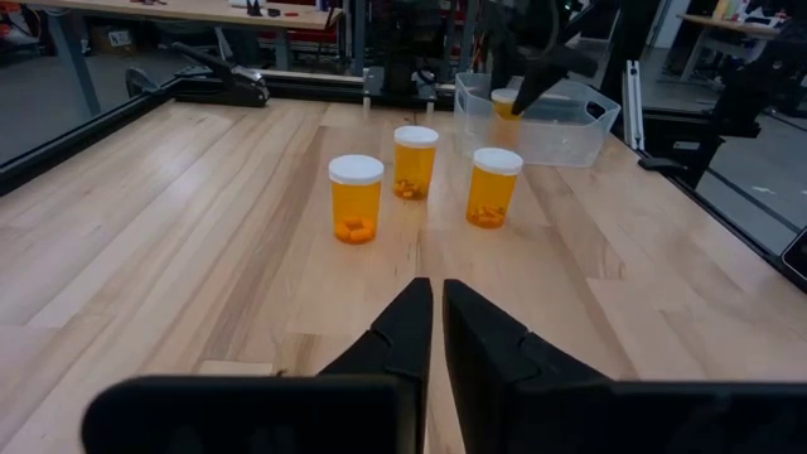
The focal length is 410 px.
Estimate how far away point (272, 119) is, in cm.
63.1
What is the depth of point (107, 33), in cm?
359.9
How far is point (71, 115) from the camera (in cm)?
284.5
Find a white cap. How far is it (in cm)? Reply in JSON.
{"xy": [354, 169], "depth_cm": 34.1}
